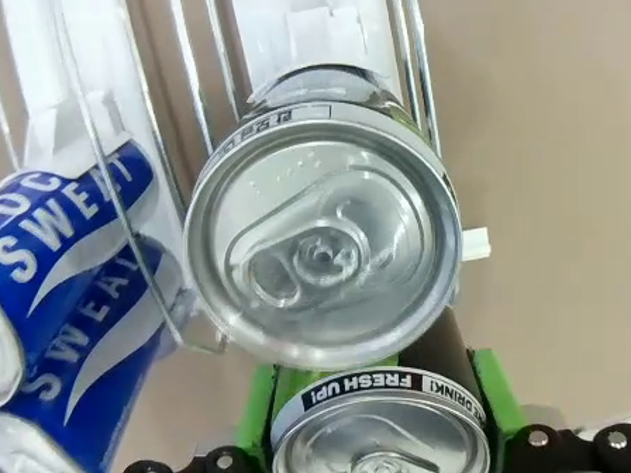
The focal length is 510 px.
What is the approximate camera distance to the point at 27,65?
0.217 m

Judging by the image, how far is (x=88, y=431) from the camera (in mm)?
149

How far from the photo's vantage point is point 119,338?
0.607 ft

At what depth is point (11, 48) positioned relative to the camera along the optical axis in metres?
0.215

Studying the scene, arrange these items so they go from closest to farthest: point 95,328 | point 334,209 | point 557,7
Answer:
point 334,209, point 95,328, point 557,7

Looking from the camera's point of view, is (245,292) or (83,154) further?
(83,154)

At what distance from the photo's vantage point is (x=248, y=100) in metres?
0.227

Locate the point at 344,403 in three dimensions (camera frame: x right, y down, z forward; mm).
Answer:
(6, 37, 108)

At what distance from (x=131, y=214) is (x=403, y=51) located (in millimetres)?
140

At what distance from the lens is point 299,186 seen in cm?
10.3

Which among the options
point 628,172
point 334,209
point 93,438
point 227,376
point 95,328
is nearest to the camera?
point 334,209

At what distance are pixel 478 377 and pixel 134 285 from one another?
0.487ft

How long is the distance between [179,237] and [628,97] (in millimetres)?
240

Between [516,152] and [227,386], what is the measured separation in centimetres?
21.3

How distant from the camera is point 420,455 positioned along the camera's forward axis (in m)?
0.111

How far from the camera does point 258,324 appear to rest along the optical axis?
0.110 m

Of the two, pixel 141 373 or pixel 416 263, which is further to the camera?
pixel 141 373

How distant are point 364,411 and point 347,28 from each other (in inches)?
6.48

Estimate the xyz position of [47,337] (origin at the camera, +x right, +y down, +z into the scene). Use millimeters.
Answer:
(-81, 30, 137)

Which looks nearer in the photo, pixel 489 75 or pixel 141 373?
pixel 141 373

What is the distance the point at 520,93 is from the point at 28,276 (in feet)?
0.709

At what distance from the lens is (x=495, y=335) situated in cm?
27.9

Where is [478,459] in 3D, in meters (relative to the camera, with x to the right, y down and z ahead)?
(0.038, 0.054, 0.109)
